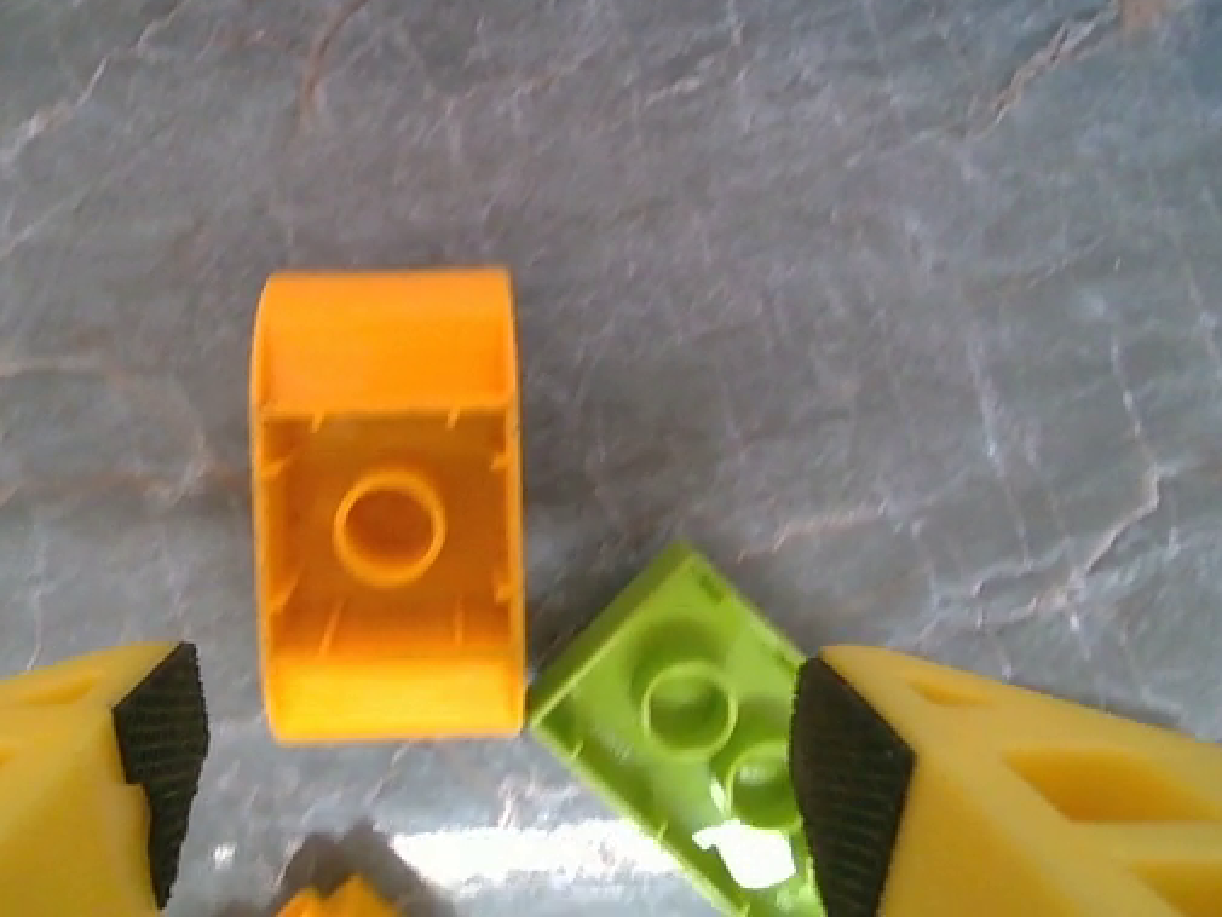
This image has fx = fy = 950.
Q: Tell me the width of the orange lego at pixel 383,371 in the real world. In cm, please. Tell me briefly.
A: Around 3.1 centimeters, I'd say.
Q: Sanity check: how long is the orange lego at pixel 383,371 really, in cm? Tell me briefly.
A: Approximately 5.8 centimeters.
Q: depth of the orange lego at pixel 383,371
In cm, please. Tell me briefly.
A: Somewhere near 11.4 centimeters.
